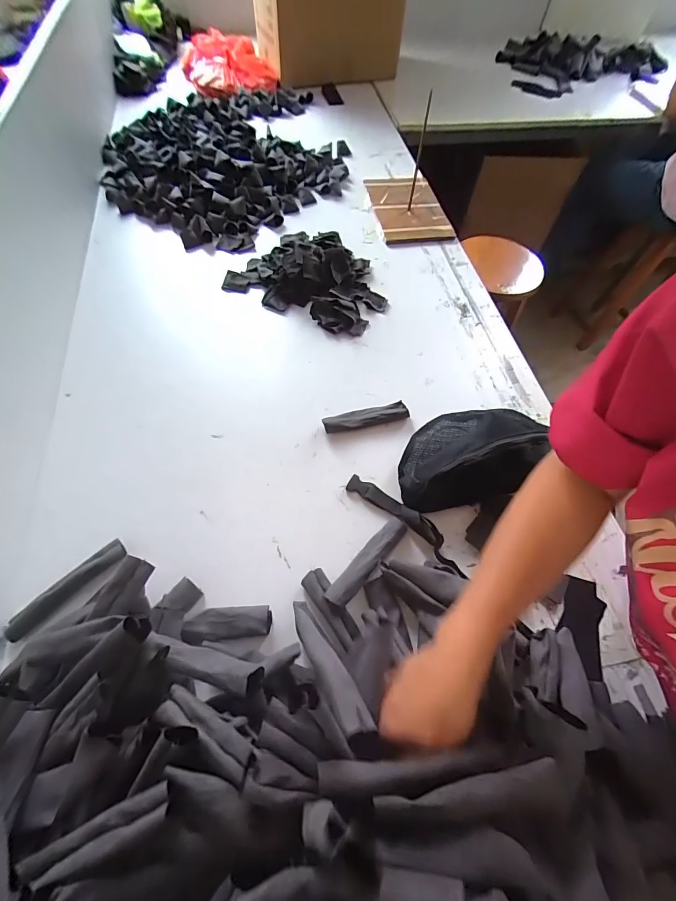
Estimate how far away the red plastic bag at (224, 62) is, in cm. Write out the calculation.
Endpoints: (182, 69), (275, 70)
Physical span ≈ 30.7 cm
Span in the image = √((275 − 182)² + (70 − 69)²) = 93 px
Focal length ≈ 370 px
Depth = focal length × physical span / span in the image = 370 × 30.7 / 93 = 122.1 cm
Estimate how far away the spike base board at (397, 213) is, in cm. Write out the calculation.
Endpoints: (363, 181), (455, 238)
Physical span ≈ 28.3 cm
Span in the image = √((455 − 363)² + (238 − 181)²) = 108 px
Depth = focal length × physical span / span in the image = 370 × 28.3 / 108 = 97.0 cm
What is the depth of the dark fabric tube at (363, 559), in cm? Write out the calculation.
Endpoints: (402, 521), (331, 603)
Physical span ≈ 15.1 cm
Span in the image = √((402 − 331)² + (603 − 521)²) = 108 px
Depth = focal length × physical span / span in the image = 370 × 15.1 / 108 = 51.7 cm
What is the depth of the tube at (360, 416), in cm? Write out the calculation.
Endpoints: (324, 427), (408, 409)
Physical span ≈ 15.0 cm
Span in the image = √((408 − 324)² + (427 − 409)²) = 86 px
Depth = focal length × physical span / span in the image = 370 × 15.0 / 86 = 64.5 cm
